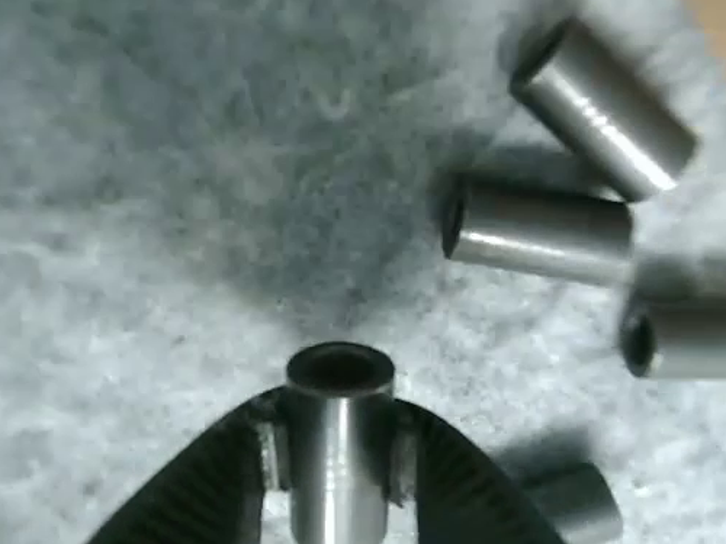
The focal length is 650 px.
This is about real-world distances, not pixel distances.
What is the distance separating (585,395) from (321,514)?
0.07 metres

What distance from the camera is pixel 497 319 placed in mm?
144

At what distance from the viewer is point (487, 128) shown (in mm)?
134

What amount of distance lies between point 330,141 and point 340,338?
4.2 centimetres

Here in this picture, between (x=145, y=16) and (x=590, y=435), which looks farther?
(x=590, y=435)

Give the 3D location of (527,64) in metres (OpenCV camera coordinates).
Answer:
(0.033, -0.041, 0.131)

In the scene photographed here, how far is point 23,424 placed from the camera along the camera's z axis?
143mm

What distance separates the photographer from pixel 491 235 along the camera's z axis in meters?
0.13

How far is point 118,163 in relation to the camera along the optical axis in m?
0.13

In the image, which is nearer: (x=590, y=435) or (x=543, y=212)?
(x=543, y=212)

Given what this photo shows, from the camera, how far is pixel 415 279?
0.14 meters

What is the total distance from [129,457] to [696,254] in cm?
13.3

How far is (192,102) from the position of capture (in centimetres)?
12.8

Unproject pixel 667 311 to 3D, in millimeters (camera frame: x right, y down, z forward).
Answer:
(66, 8, 141)

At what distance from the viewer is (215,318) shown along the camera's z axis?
5.49 inches

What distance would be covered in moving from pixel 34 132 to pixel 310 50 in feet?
0.18
